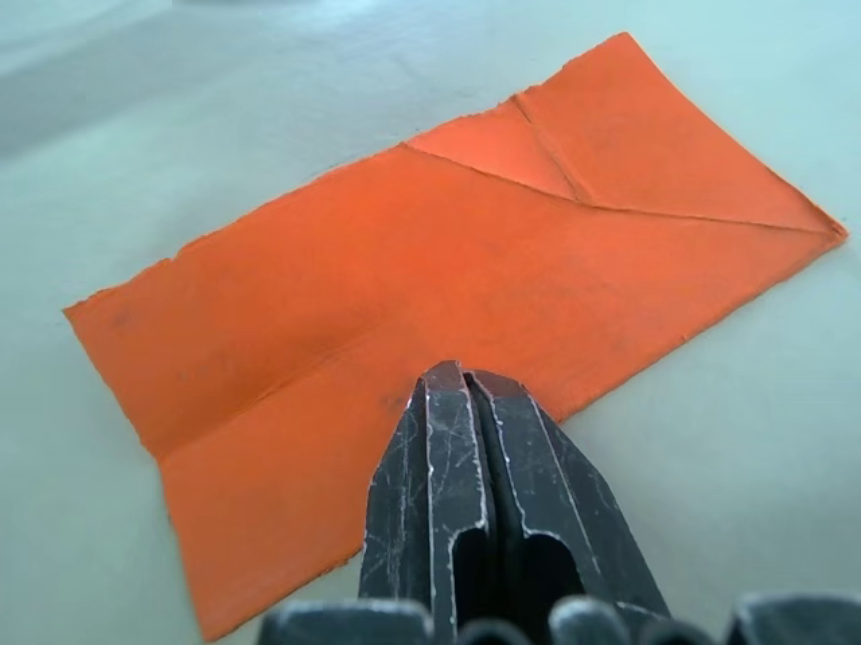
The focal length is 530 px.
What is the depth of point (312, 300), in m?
0.118
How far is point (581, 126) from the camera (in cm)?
13.5
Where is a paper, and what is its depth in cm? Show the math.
Pixel: (548, 241)
Opposite edges: (158, 463), (715, 126)
Apparent span = sqrt((715 - 158)^2 + (463 - 126)^2) = 651 px
Physical span: about 14.9 cm
Depth = focal length * physical span / apparent span = 530 * 14.9 / 651 = 12.1 cm
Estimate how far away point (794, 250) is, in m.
0.111
